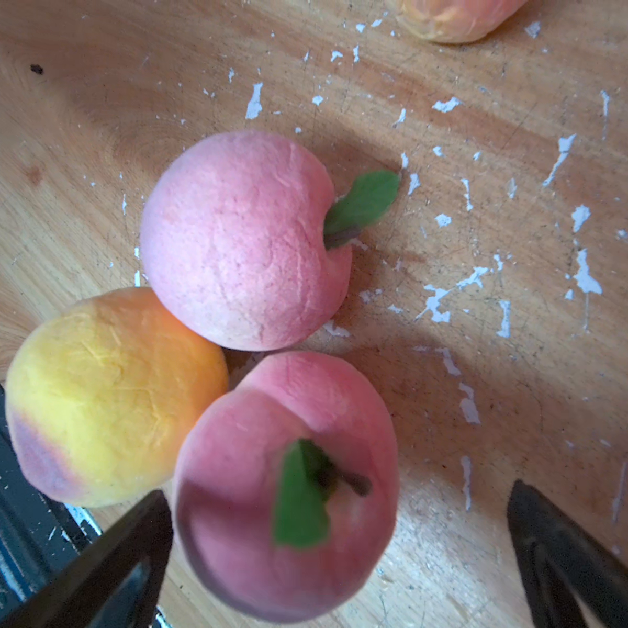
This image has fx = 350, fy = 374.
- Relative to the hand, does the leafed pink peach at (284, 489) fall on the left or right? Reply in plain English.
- Measured against the claw, the leafed pink peach at (284, 489) lies left.
